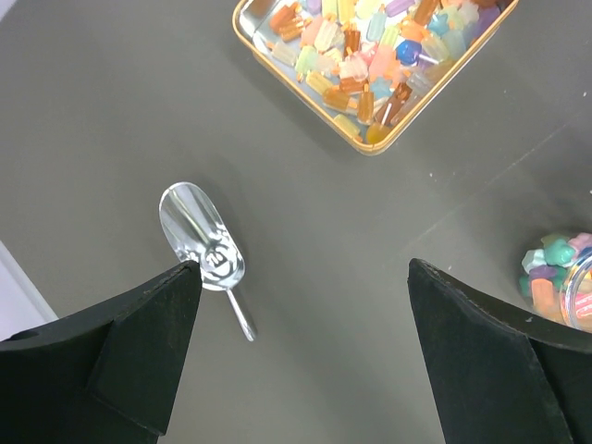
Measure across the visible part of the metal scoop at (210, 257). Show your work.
Actual size ≈ 18.5 cm
Edge pixels: (171, 187), (255, 338)
Size in the image = √((255 - 171)² + (338 - 187)²) = 173 px
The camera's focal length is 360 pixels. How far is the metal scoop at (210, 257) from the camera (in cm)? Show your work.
Depth = focal length · actual size / size in the image = 360 · 18.5 / 173 = 38.5 cm
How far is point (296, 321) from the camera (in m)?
0.388
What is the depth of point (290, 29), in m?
0.362
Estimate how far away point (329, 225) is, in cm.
37.5
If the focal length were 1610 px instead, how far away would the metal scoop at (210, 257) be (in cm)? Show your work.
Depth = focal length · actual size / size in the image = 1610 · 18.5 / 173 = 172.2 cm
